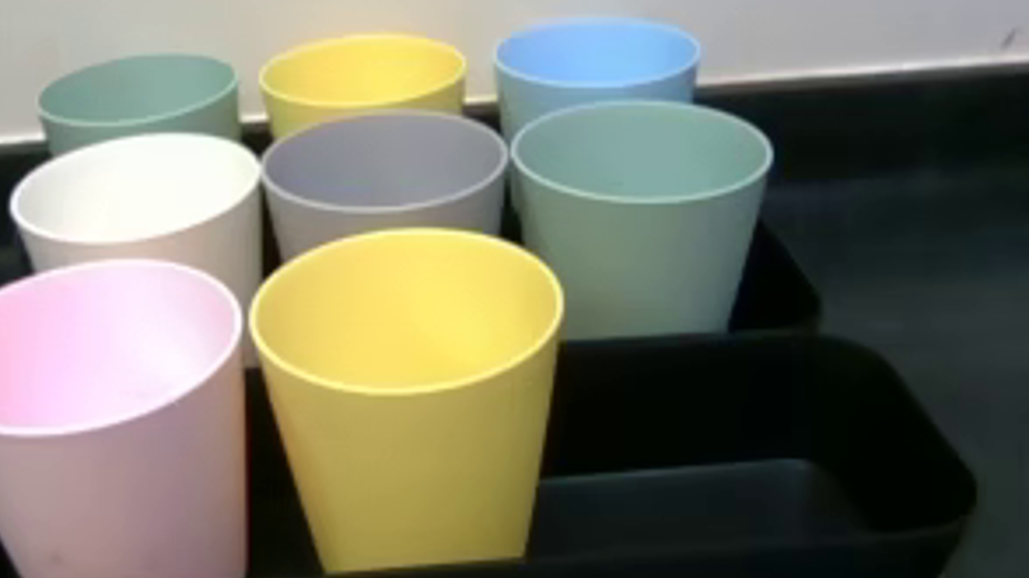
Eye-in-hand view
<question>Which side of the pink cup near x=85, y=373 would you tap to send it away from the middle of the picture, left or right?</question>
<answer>right</answer>
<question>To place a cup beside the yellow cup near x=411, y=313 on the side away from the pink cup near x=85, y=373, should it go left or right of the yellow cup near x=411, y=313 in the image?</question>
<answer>right</answer>
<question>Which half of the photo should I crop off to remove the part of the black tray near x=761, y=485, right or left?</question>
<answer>right</answer>
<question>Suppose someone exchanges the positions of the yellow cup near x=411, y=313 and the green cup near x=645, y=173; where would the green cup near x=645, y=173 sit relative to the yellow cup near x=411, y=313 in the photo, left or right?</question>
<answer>left</answer>
